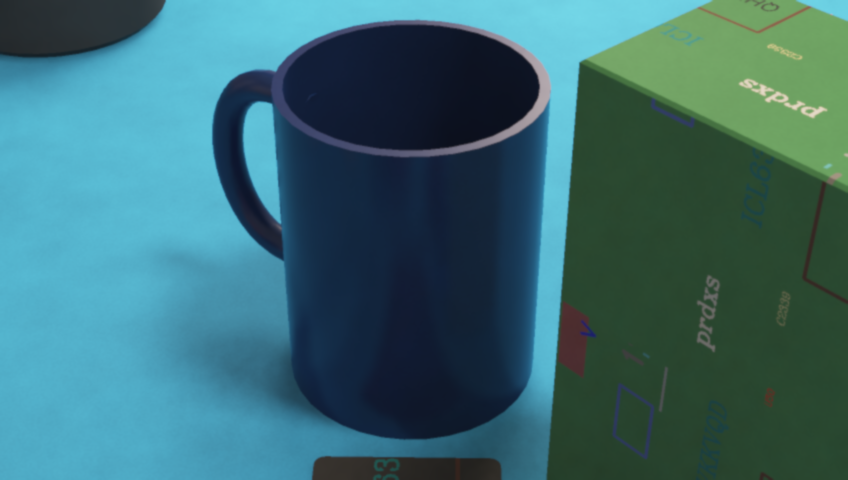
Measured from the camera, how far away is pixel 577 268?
11.89 inches

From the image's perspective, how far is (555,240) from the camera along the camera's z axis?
47.4 cm

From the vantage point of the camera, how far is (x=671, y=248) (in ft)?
0.905

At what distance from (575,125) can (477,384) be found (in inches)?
4.86

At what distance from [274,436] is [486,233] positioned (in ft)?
0.306

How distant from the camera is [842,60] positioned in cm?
27.4

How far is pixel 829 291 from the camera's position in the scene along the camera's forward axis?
0.248 m

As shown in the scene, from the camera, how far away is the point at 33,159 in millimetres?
517

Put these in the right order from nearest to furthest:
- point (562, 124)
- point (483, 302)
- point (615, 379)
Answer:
point (615, 379)
point (483, 302)
point (562, 124)

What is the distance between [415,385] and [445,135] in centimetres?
8.3

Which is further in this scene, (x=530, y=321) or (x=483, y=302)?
(x=530, y=321)

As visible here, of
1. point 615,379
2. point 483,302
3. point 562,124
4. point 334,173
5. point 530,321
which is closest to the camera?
point 615,379

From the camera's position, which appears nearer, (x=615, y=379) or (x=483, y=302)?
(x=615, y=379)

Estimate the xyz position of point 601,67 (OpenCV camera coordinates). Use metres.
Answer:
(0.036, -0.035, 0.271)

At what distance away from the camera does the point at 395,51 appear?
399mm

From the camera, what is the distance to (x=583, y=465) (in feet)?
1.086

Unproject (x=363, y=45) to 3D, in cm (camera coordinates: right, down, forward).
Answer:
(-1.8, -5.8, 39.5)

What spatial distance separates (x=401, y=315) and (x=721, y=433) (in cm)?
10.7

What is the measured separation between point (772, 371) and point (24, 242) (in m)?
0.296

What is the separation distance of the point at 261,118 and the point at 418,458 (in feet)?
0.671

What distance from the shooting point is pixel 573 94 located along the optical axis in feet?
1.833

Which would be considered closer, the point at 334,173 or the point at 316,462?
the point at 334,173

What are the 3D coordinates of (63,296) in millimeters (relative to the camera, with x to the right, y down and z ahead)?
(-121, 19, 447)
